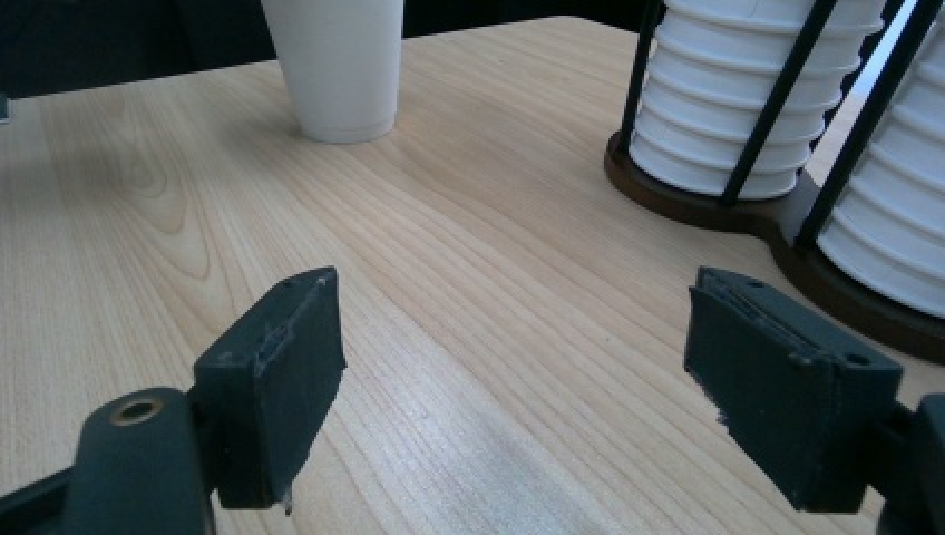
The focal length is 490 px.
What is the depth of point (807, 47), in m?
0.18
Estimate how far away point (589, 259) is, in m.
0.21
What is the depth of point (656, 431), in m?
0.15
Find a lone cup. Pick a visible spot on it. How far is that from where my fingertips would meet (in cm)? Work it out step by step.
Where the fingertips would meet: pixel (509, 295), depth ≈ 11.2 cm
Lone cup: pixel (337, 54), depth ≈ 25.5 cm
Ahead = object depth − fingertip depth = 25.5 − 11.2 = 14.3 cm
Right of the fingertips ≈ -8.0 cm
Down from the fingertips ≈ -11.9 cm
Total distance = √(ahead² + right² + down²) = √(14.3² + (-8.0)² + (-11.9)²) = 20.3 cm
